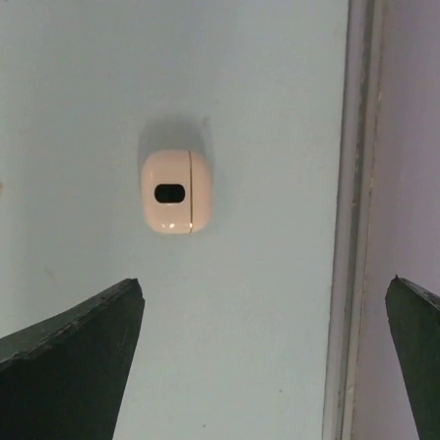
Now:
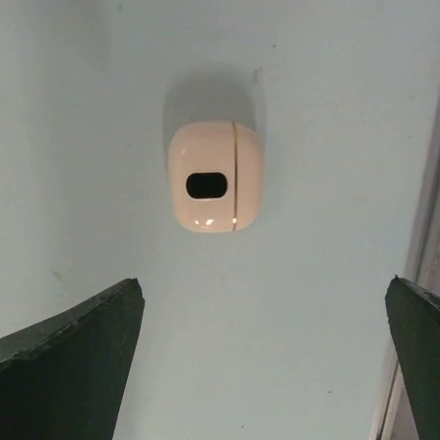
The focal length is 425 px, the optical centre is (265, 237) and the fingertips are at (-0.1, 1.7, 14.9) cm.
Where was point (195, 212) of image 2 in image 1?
[161, 217]
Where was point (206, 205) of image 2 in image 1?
[169, 209]
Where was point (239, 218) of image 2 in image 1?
[194, 222]
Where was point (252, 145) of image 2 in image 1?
[203, 167]
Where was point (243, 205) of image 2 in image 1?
[197, 211]
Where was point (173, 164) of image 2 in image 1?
[145, 181]
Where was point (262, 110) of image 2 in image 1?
[210, 147]
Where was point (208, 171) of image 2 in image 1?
[170, 183]
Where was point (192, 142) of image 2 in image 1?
[159, 163]
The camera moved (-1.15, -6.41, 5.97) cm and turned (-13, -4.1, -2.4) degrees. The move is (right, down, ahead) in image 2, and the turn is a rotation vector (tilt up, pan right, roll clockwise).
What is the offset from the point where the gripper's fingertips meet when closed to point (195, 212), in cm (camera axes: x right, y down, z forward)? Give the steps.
Match in image 1: (161, 217)
Lens distortion: small
With the camera's turn undone = (161, 217) rotated by (13, 4.1, 2.4) degrees = (193, 115)
Parallax in y = 115 − 212 = -97 px
Pixels from centre = 115 − 237 = -122 px
Depth = (focal length × move down − pixels from centre × move ahead) / parallax = (425 × (-6.41) − (-122) × 5.97) / (-97) = (-2724.25 − (-728.34)) / (-97) = -1995.91 / (-97) = 20.6 cm
Right of the camera = (x − centre x) × depth / focal length = (195 − 265) × 20.6 / 425 = -3.4 cm
Down from the camera = (y − centre y) × depth / focal length = (212 − 237) × 20.6 / 425 = -1.2 cm
Offset = (right, down, depth) − fingertips = (-3.4, -1.2, 20.6) − (-0.1, 1.7, 14.9) = (-3.3, -2.9, 5.7) cm
Between the fingers? no
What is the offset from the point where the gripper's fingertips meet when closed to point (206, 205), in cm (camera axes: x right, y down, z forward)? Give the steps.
Match in image 1: (169, 209)
Lens distortion: small
With the camera's turn undone = (169, 209) rotated by (13, 4.1, 2.4) degrees = (201, 106)
Parallax in y = 106 − 205 = -99 px
Pixels from centre = 106 − 237 = -131 px
Depth = (focal length × move down − pixels from centre × move ahead) / parallax = (425 × (-6.41) − (-131) × 5.97) / (-99) = (-2724.25 − (-782.07)) / (-99) = -1942.18 / (-99) = 19.6 cm
Right of the camera = (x − centre x) × depth / focal length = (206 − 265) × 19.6 / 425 = -2.7 cm
Down from the camera = (y − centre y) × depth / focal length = (205 − 237) × 19.6 / 425 = -1.5 cm
Offset = (right, down, depth) − fingertips = (-2.7, -1.5, 19.6) − (-0.1, 1.7, 14.9) = (-2.6, -3.2, 4.7) cm
Between the fingers? no
